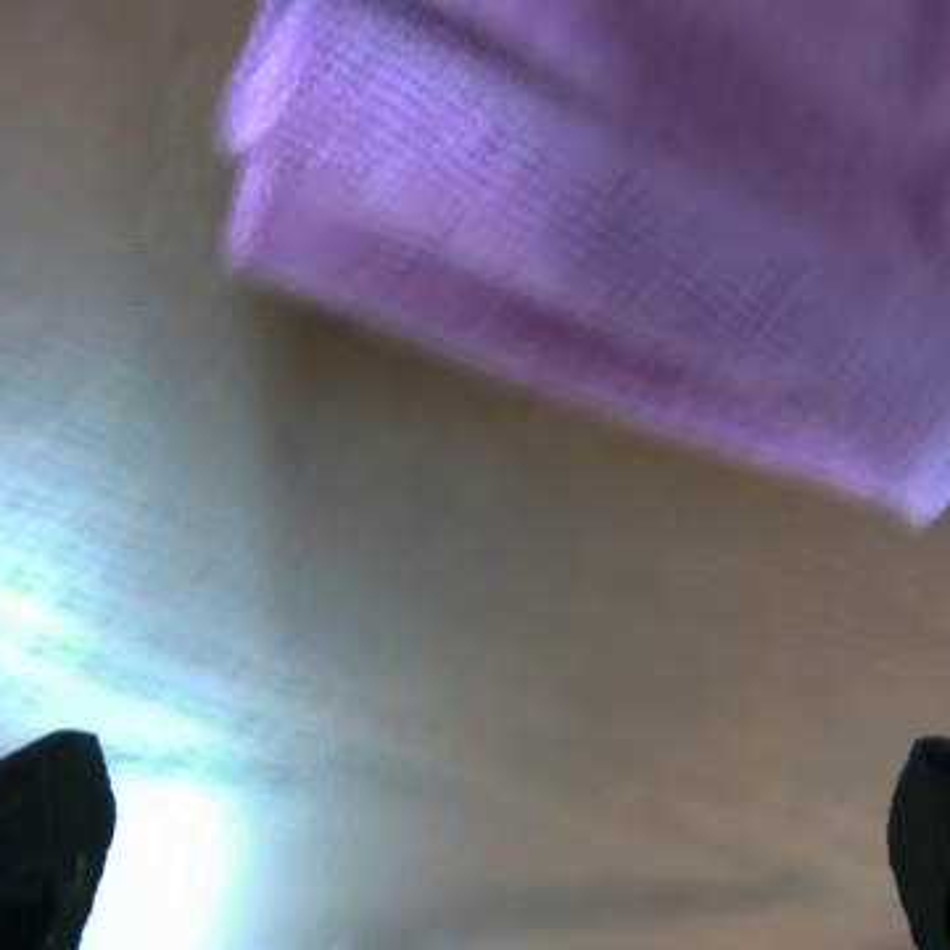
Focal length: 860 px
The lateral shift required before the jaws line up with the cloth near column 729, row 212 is four centimetres to the right.
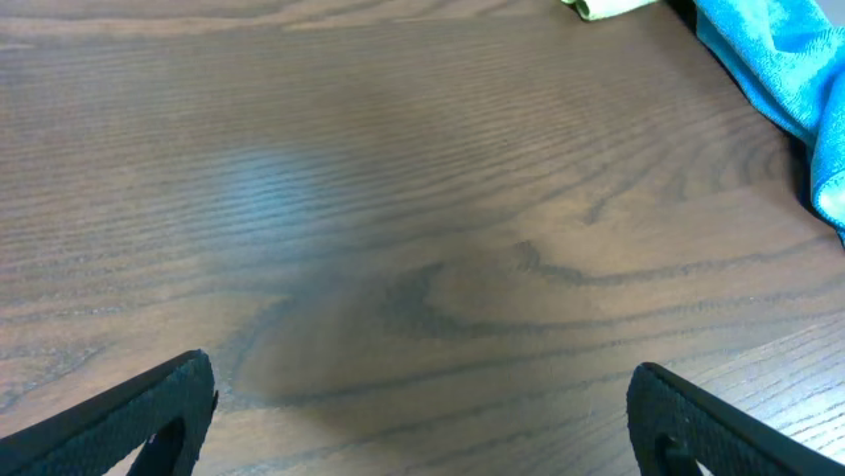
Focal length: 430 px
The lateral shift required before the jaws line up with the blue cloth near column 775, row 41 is twenty-seven centimetres to the right.
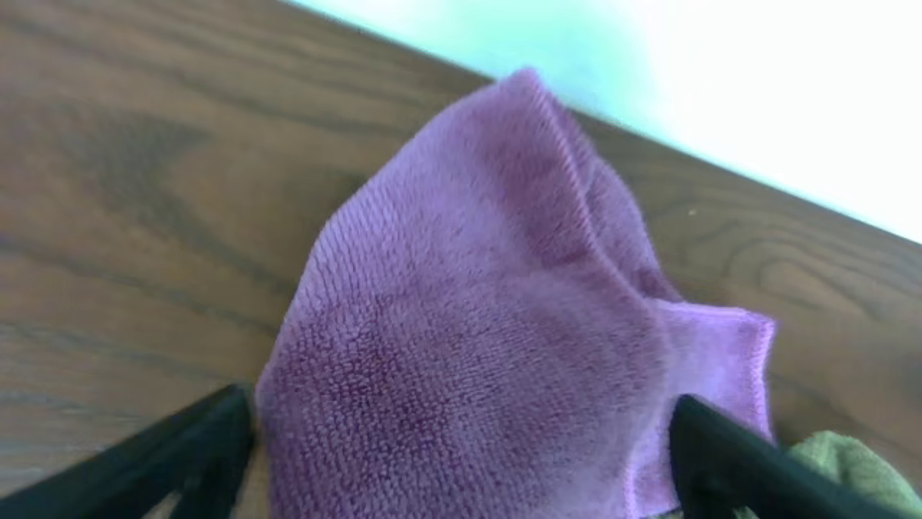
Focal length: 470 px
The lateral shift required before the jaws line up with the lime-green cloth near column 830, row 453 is sixteen centimetres to the right.
